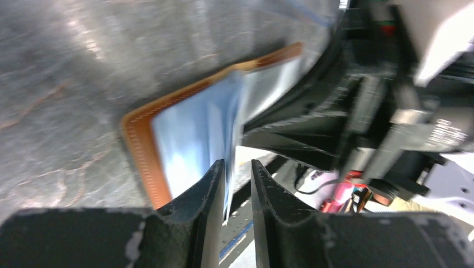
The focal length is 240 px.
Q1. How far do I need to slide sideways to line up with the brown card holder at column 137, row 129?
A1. 55 millimeters left.

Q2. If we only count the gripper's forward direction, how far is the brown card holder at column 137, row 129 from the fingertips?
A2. 6 millimeters.

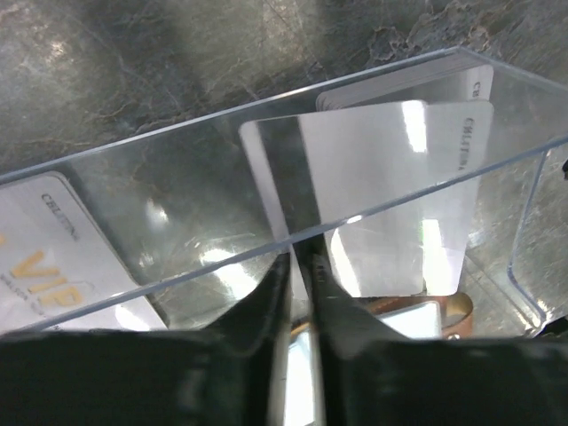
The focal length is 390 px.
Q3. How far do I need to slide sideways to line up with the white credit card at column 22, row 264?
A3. 91 millimeters left.

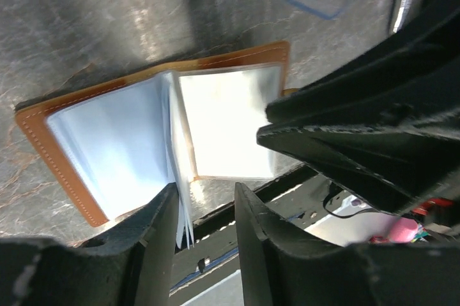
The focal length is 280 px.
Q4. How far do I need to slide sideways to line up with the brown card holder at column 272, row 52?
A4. 43 millimeters right.

